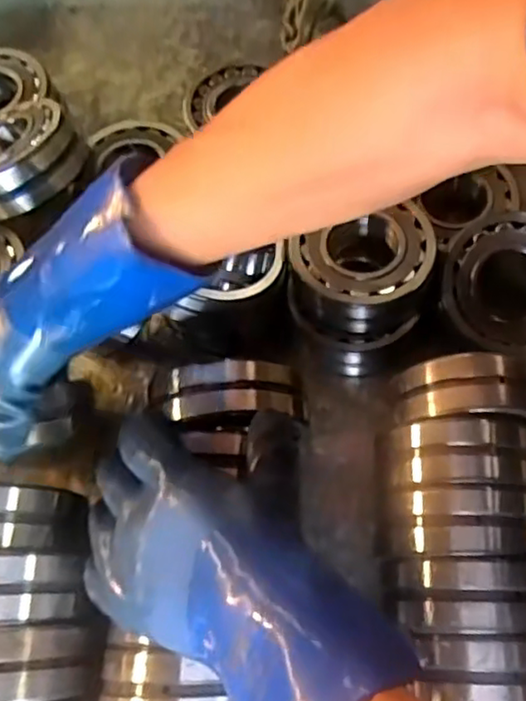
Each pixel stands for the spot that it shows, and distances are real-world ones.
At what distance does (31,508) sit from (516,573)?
31.2cm

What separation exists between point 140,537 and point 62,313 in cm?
13.3

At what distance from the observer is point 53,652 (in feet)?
1.355

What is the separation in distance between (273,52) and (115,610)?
24.49 inches

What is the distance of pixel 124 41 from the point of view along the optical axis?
2.619ft

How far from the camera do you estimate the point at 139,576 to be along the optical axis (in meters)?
0.364

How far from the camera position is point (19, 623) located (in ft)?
1.353

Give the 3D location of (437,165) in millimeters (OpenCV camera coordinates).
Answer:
(88, -91, 312)

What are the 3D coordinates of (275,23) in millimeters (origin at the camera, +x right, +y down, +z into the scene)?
(19, -379, 764)

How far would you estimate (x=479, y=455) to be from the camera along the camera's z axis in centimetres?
39.4

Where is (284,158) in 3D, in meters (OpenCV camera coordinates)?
(0.012, -0.093, 0.318)

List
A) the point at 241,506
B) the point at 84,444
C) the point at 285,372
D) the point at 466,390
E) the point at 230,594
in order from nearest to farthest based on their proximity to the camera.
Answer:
the point at 230,594 < the point at 241,506 < the point at 466,390 < the point at 285,372 < the point at 84,444

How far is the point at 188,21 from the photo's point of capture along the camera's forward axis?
77.0 cm

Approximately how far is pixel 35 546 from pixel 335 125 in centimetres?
32.4

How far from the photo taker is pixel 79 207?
390mm

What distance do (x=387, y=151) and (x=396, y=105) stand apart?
26mm

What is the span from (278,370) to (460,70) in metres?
0.245

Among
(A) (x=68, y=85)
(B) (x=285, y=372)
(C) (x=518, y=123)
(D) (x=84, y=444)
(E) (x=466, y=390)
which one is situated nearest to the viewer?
(C) (x=518, y=123)

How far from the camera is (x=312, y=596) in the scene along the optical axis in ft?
1.064

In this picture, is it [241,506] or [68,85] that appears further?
[68,85]

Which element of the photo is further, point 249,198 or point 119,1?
point 119,1

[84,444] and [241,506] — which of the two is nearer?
[241,506]

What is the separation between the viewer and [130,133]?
65.9 cm
